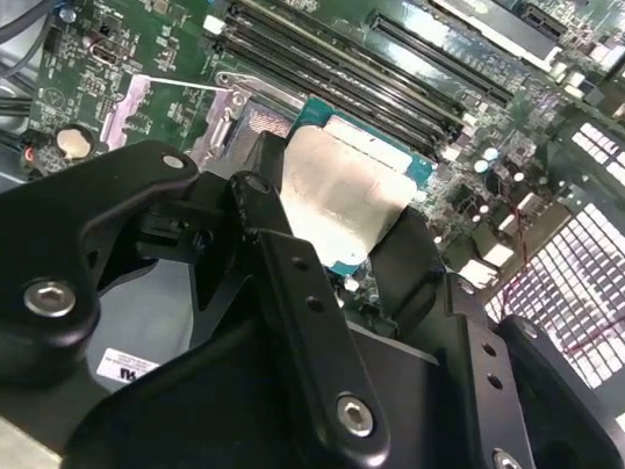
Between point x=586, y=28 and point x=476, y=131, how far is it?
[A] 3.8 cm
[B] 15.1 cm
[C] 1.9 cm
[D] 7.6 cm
D
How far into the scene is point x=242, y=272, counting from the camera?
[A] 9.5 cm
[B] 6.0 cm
A
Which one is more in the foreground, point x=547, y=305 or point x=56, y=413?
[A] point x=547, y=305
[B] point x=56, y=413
B
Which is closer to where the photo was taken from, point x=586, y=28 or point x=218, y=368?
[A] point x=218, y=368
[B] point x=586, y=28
A
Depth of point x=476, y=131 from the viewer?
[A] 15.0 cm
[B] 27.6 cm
B
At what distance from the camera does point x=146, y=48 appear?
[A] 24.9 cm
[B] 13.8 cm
A
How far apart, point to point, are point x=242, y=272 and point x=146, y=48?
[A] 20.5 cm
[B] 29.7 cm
A
